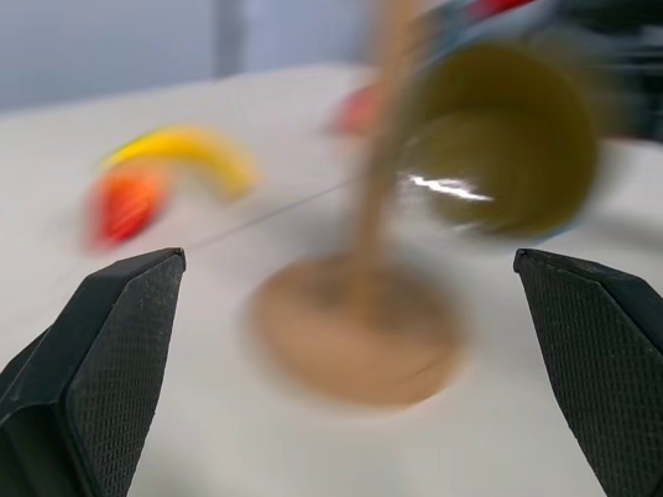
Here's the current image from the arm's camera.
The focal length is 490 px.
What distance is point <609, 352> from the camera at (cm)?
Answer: approximately 7.4 cm
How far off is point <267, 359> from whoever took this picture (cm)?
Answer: approximately 26.6 cm
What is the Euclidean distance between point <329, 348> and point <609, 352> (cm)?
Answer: approximately 20.0 cm
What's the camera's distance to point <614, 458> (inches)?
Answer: approximately 2.8 in
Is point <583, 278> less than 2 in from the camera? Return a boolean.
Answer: false
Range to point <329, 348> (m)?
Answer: approximately 0.266 m
